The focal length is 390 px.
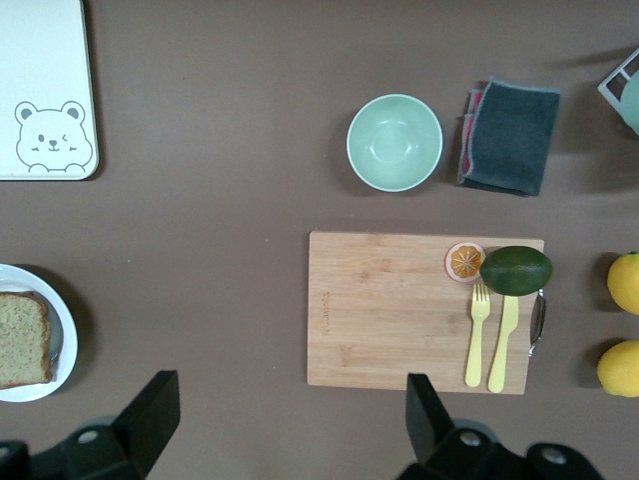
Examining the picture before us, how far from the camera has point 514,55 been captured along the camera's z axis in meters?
0.513

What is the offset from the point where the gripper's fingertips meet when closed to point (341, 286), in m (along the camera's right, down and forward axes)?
(0.040, 0.006, 0.402)

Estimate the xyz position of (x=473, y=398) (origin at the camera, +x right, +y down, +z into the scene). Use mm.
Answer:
(236, 244, 598)

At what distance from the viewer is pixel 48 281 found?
0.606 meters

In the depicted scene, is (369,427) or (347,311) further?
(369,427)

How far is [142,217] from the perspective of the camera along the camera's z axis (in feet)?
1.901

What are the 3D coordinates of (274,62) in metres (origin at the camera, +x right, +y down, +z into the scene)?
(-0.066, -0.247, 0.531)

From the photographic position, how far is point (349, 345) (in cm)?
58.2

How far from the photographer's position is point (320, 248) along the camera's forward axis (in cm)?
55.8

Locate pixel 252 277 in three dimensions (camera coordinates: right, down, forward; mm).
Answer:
(-106, 54, 585)

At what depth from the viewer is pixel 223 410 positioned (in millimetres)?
626

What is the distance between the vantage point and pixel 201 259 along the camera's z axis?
1.921 feet

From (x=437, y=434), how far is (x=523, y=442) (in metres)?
0.627

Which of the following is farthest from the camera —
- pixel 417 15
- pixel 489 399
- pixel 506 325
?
pixel 489 399

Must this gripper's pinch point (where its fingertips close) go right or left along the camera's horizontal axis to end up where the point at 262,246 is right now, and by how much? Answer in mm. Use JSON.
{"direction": "left", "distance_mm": 78}

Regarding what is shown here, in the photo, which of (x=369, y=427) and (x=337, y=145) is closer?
(x=337, y=145)

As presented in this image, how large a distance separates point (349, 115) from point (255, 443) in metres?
0.538

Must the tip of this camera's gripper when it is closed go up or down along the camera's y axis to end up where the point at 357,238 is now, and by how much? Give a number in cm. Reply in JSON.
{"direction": "up", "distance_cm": 6.4}

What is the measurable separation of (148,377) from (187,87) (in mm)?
455

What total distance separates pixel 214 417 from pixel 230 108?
486 millimetres

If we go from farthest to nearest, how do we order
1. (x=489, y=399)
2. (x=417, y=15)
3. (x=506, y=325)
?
(x=489, y=399), (x=506, y=325), (x=417, y=15)

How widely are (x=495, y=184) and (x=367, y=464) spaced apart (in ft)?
1.580

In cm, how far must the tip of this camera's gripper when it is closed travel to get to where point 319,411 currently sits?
50.0

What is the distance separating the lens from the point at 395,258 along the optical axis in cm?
55.4

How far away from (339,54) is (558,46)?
29.0 centimetres

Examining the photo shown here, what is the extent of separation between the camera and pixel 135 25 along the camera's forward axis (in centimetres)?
53.3

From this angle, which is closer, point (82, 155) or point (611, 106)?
point (611, 106)
